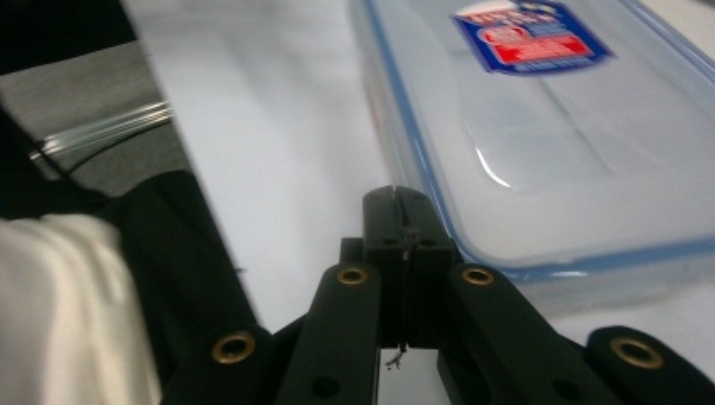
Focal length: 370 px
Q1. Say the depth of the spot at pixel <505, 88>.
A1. About 9.1 inches.

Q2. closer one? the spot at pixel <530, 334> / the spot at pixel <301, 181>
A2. The spot at pixel <530, 334>.

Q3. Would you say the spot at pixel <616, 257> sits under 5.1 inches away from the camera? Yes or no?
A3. No.

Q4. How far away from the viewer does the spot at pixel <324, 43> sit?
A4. About 10.6 inches.

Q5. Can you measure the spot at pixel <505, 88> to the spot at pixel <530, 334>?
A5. About 8.2 inches.

